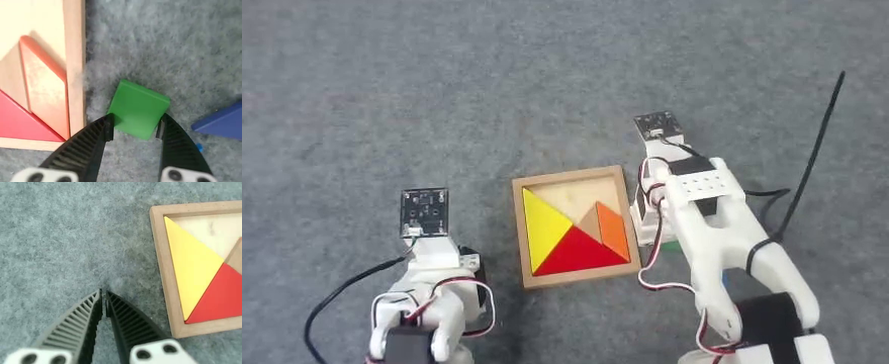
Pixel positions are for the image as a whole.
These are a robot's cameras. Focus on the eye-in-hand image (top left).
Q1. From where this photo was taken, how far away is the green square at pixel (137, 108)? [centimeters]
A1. 11.7 centimetres.

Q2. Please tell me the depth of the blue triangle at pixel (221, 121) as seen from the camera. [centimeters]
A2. 11.6 centimetres.

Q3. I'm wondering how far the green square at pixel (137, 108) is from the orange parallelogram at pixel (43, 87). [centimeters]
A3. 6.3 centimetres.

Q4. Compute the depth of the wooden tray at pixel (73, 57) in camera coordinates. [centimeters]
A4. 10.2 centimetres.

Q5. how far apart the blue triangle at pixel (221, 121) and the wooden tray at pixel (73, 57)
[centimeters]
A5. 10.4 centimetres.

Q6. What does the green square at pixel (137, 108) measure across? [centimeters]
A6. 3.6 centimetres.

